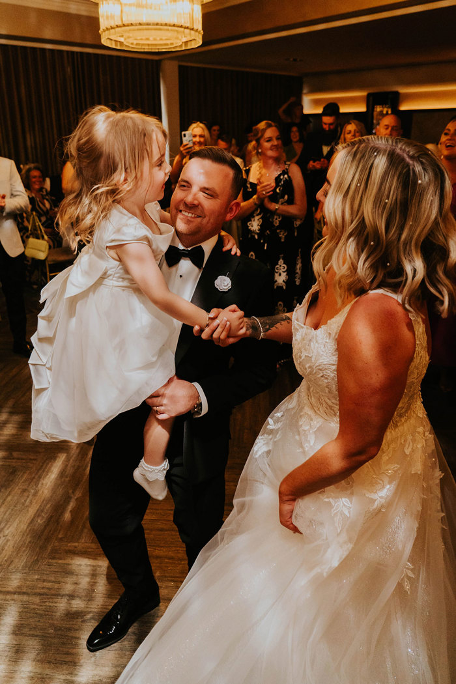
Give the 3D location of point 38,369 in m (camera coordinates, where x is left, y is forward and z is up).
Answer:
(0.59, 1.74, -0.09)

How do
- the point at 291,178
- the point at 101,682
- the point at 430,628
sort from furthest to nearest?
the point at 291,178, the point at 101,682, the point at 430,628

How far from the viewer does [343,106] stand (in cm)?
1204

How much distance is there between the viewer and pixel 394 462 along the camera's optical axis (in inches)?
50.9

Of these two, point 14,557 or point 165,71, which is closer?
point 14,557

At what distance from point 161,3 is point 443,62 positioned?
8.51 meters

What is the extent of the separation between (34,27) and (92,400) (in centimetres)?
780

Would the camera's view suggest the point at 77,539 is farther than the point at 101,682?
Yes

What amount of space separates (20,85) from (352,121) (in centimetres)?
612

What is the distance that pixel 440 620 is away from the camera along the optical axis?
1227mm

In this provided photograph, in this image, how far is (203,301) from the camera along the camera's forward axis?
1.66m

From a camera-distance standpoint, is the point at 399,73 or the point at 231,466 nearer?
the point at 231,466

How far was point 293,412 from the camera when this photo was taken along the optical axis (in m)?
1.52

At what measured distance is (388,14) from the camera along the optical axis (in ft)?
19.5

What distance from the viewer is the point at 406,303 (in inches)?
43.4

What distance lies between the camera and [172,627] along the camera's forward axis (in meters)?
1.36

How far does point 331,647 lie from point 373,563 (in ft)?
0.64

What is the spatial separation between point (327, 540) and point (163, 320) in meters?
0.75

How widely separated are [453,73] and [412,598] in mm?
11348

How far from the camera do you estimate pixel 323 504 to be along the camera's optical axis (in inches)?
50.2

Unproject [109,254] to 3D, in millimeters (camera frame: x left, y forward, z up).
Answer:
(329, 1555, 244)

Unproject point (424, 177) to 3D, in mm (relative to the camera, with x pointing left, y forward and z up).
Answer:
(-378, 1074, 317)

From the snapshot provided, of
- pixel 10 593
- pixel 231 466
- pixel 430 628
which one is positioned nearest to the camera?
pixel 430 628
